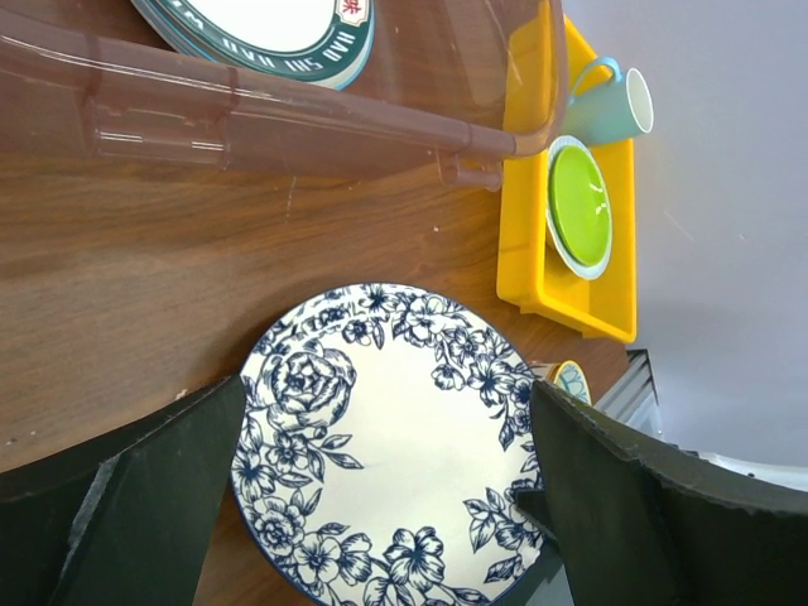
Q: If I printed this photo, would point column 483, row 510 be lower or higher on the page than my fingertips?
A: lower
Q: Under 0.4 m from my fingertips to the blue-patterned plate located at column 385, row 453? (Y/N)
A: Y
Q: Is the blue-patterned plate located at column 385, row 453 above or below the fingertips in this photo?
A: below
